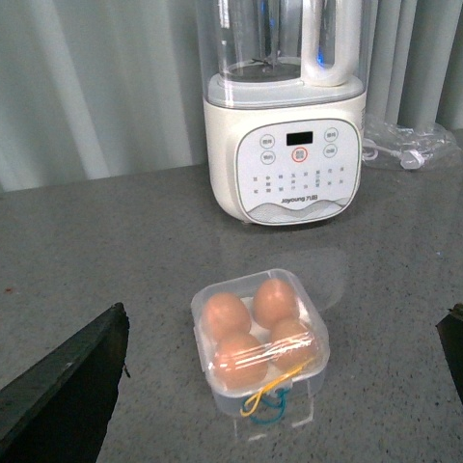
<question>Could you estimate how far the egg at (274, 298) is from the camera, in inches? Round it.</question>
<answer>13 inches</answer>
